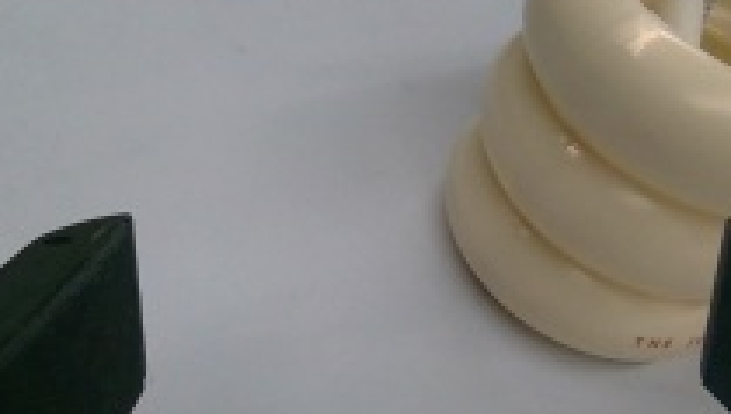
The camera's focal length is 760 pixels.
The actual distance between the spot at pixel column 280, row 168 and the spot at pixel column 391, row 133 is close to 5 cm.
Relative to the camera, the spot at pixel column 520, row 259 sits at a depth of 21 cm.
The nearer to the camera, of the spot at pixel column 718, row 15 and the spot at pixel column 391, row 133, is the spot at pixel column 718, row 15.
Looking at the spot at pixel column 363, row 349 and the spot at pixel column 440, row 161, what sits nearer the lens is the spot at pixel column 363, row 349.
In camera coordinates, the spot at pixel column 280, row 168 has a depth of 25 cm.
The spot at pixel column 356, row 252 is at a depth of 23 cm.
